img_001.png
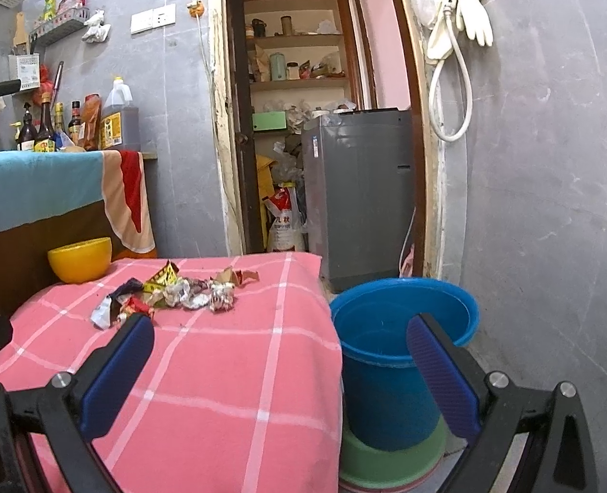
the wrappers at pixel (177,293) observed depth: 0.362 m.
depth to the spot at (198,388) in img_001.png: 0.220 m.
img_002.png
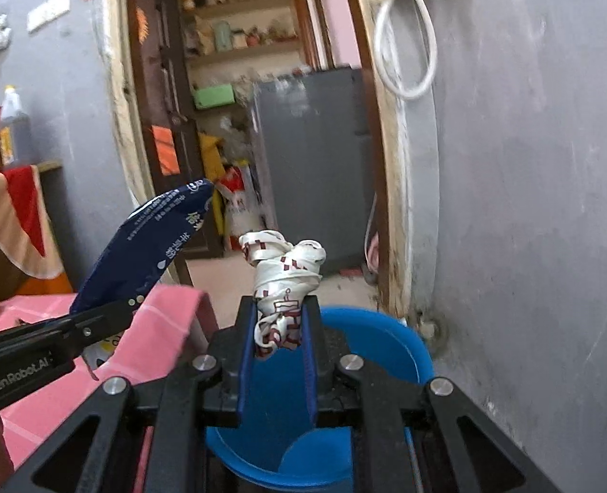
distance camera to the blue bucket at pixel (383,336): 0.364 m.
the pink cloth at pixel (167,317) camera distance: 0.313 m.
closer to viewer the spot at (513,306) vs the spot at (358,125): The spot at (513,306).
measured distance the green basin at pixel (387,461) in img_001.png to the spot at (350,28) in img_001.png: 2.448 m.
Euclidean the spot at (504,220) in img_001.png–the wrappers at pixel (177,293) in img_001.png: 0.876 m.
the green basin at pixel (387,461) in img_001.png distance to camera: 0.449 m.
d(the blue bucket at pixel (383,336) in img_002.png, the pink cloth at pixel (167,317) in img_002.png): 0.271 m.
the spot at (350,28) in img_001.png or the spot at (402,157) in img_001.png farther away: The spot at (350,28) in img_001.png.
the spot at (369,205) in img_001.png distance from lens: 1.319 m.
